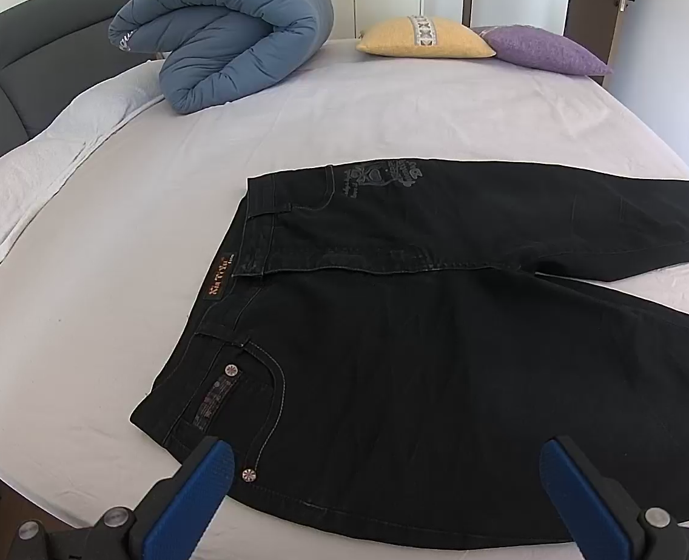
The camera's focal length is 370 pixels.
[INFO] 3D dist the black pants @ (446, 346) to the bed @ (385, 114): 60.1 cm
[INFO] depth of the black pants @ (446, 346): 33.8 cm
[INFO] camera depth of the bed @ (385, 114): 75.6 cm
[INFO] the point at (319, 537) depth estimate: 23.1 cm
